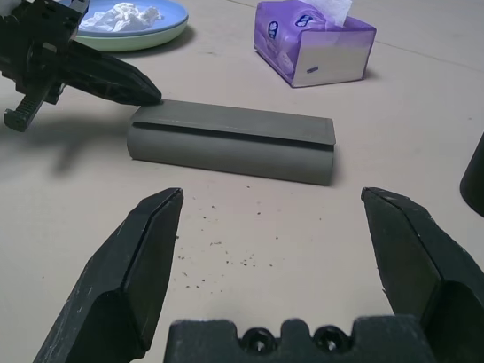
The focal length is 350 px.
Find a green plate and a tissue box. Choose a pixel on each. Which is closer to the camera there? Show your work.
Green plate: at (148, 40), depth ≈ 43.9 cm
Tissue box: at (309, 53), depth ≈ 37.0 cm
Depths: 37.0 < 43.9
Answer: tissue box
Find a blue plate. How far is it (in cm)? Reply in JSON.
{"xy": [97, 4], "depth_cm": 54.1}
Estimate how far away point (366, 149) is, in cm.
29.7
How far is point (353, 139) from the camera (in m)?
0.31
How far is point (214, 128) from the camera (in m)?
0.26
